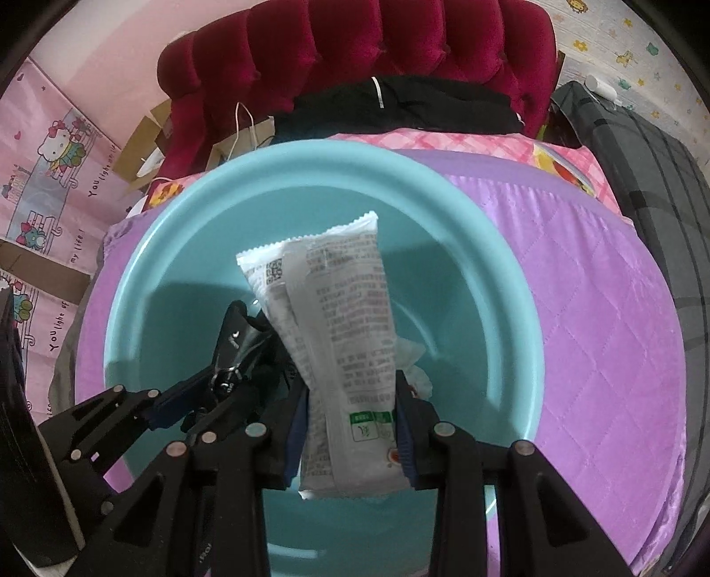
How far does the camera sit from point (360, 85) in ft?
1.83

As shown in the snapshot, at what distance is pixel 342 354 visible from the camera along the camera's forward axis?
112 mm

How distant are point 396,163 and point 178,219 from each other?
6.05 inches

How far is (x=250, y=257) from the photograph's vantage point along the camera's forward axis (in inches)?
5.13

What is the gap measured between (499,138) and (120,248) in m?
0.53

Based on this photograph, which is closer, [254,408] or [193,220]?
[254,408]

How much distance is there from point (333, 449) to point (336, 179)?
0.493 ft

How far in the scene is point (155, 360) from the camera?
0.17 m

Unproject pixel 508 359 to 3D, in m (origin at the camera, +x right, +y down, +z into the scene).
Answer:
(0.074, 0.024, 0.111)

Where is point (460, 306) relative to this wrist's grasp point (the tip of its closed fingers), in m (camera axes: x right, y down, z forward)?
(0.061, -0.037, 0.016)

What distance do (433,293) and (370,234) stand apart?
6.9cm

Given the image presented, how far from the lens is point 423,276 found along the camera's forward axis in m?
0.17

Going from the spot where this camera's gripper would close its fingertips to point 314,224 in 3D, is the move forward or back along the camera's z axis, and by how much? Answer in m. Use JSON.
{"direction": "forward", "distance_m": 0.060}

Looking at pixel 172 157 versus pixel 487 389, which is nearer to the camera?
pixel 487 389

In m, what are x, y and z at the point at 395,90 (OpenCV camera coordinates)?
(0.116, -0.563, 0.534)

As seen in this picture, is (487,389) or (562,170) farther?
(562,170)

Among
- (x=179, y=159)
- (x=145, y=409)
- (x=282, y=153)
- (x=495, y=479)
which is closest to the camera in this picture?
(x=495, y=479)

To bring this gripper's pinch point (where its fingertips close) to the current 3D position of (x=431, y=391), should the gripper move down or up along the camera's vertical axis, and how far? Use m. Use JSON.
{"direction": "down", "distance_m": 0.021}

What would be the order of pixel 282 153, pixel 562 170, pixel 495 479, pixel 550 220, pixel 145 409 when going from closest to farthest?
pixel 495 479
pixel 145 409
pixel 282 153
pixel 550 220
pixel 562 170

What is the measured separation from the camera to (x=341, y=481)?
0.10 m

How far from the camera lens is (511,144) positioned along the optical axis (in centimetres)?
25.4

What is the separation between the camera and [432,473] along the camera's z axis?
0.212 feet

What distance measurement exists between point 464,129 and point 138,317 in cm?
69.1

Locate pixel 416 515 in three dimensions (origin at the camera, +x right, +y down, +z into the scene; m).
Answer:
(0.035, 0.111, 0.112)

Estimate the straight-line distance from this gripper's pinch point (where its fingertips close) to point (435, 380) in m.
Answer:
0.08

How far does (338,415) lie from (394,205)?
11.8 cm

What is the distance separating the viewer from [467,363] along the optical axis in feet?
0.47
